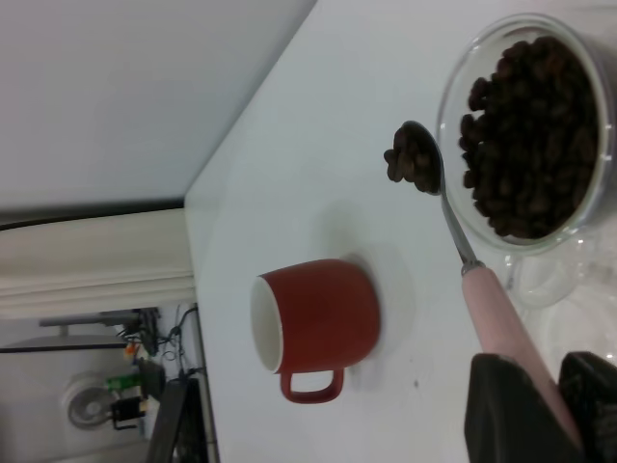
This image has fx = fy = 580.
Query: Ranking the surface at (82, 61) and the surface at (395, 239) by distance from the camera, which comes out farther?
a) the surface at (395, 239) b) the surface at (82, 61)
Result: b)
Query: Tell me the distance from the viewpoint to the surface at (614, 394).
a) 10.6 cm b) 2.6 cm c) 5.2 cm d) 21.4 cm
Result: a)
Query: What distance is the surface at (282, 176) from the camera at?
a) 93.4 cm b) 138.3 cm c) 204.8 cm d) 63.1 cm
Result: d)
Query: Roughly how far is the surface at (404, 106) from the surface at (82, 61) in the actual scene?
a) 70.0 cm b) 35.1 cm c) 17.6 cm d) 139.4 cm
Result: b)
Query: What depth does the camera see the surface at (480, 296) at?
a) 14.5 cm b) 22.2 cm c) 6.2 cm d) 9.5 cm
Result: a)
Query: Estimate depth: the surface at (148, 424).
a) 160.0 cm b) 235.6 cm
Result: b)
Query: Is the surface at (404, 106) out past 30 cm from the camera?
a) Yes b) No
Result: a)
